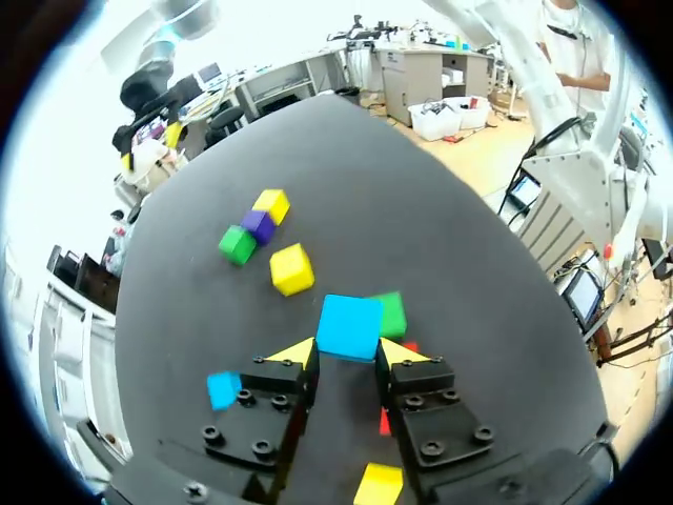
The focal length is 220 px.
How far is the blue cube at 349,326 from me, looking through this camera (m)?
0.117 meters
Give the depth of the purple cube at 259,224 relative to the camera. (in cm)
24.1 centimeters
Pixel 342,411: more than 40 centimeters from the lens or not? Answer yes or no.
no
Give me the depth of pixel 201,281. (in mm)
256 millimeters
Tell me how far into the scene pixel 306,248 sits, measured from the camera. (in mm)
249 millimeters
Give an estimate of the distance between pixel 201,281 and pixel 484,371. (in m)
0.345 meters
